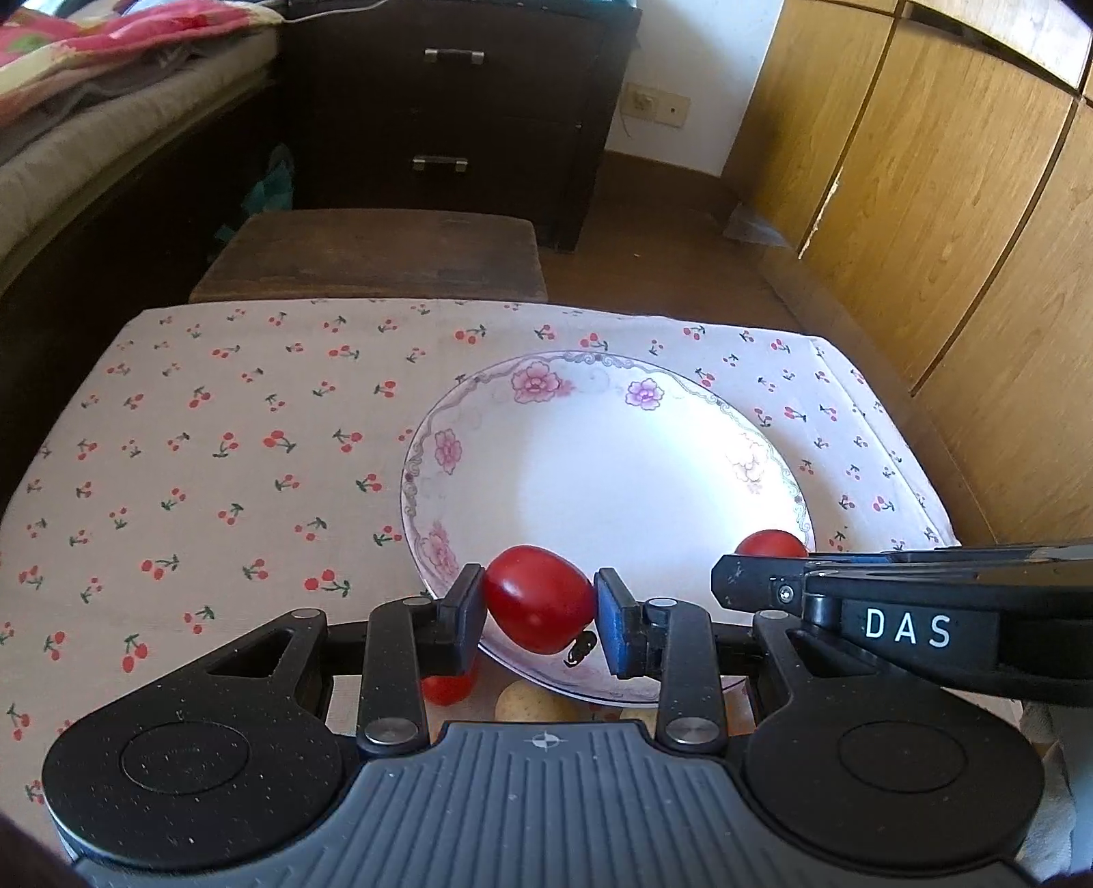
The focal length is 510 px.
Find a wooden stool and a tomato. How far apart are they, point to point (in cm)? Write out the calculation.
Wooden stool: pixel (298, 254), depth ≈ 35.2 cm
Tomato: pixel (540, 599), depth ≈ 13.6 cm
Difference in the image plane ≈ 28.4 cm
Depth difference = 35.2 - 13.6 = 21.6 cm
Total distance = sqrt(difference in the image plane^2 + depth difference^2) = sqrt(28.4^2 + 21.6^2) = 35.7 cm
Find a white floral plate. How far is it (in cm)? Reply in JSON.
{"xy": [605, 460], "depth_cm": 25.8}
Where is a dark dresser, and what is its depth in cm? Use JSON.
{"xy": [472, 106], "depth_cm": 67.6}
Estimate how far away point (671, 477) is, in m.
0.259
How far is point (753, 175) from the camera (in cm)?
103.9
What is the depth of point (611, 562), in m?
0.221
